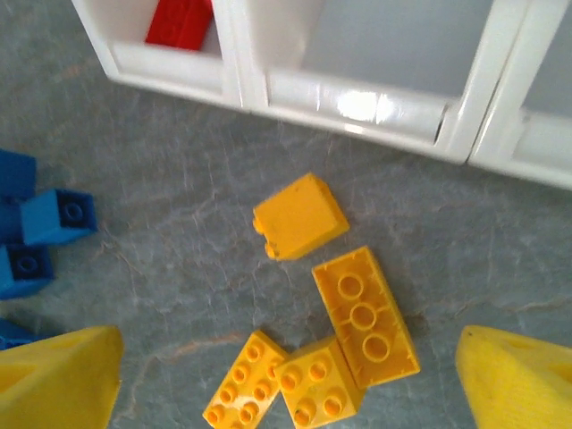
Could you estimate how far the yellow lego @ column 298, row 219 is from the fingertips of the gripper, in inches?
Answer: 3.8 inches
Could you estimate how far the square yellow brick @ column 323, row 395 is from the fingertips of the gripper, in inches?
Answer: 3.4 inches
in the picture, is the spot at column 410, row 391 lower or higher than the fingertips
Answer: lower
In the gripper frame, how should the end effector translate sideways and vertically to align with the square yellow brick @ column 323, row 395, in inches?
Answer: right 0.6 inches, then down 3.0 inches
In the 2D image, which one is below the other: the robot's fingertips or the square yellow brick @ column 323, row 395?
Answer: the square yellow brick @ column 323, row 395
